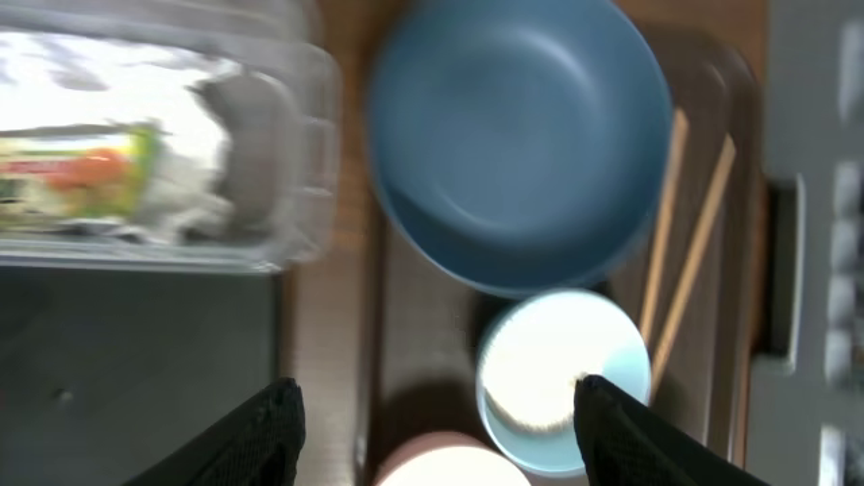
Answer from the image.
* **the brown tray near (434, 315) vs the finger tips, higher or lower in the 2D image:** higher
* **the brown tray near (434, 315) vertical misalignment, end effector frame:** down by 11.1 cm
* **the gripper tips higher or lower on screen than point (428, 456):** higher
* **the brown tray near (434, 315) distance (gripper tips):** 21.9 cm
